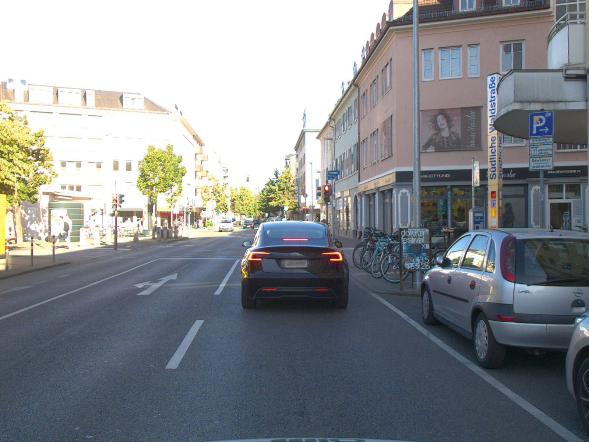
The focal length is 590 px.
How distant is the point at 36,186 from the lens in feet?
121

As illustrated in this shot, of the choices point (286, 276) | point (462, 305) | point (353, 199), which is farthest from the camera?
point (353, 199)

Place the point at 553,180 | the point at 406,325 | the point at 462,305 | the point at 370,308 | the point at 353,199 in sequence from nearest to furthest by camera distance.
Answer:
the point at 462,305, the point at 406,325, the point at 370,308, the point at 553,180, the point at 353,199

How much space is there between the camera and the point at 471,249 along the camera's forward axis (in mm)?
7163

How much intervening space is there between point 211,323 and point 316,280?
1.84 meters

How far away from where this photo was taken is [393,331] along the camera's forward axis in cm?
818

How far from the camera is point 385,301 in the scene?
435 inches

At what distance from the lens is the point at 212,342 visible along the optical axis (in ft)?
24.4

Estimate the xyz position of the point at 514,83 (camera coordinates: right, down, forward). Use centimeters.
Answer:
(480, -287, 1302)

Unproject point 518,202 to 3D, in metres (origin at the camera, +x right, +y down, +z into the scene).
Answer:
(11.20, -0.90, 29.90)

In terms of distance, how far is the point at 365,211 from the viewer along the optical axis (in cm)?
4147

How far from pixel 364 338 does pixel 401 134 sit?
2478 cm

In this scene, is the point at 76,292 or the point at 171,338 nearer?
the point at 171,338

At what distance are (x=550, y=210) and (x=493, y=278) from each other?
98.0 ft

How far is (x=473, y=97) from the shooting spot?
30.3m

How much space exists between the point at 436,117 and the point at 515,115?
17.4 m

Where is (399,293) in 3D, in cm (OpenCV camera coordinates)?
(216, 141, 1227)

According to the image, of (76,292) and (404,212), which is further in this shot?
(404,212)

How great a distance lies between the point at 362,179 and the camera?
140ft

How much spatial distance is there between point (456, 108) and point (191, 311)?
946 inches

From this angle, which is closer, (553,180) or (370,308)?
(370,308)

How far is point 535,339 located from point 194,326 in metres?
4.52

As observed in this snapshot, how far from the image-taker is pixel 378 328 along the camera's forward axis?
8.38 metres
